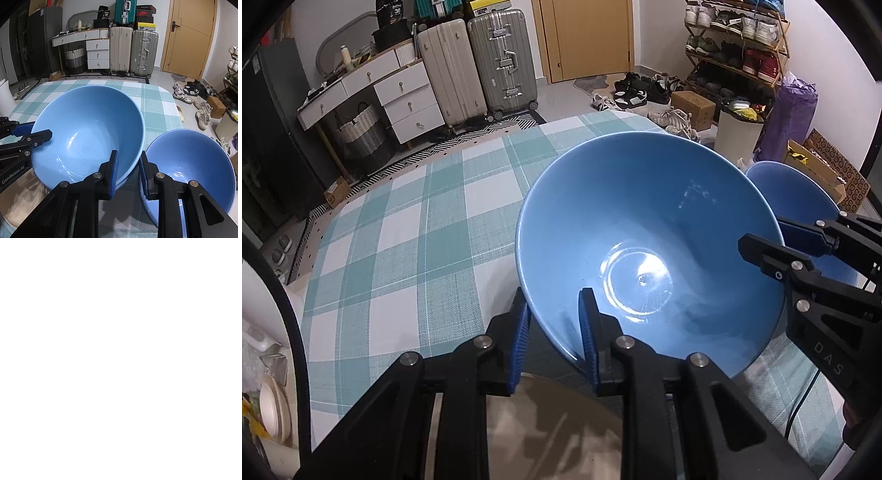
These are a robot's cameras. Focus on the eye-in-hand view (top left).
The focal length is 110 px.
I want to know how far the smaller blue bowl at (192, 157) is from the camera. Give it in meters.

0.191 m

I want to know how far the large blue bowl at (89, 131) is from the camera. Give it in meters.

0.222 m

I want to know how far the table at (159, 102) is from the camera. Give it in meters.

0.419 m

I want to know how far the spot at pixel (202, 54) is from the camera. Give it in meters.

1.655 m

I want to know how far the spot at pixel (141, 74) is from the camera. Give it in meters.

1.783 m

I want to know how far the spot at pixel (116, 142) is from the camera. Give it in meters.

0.204 m

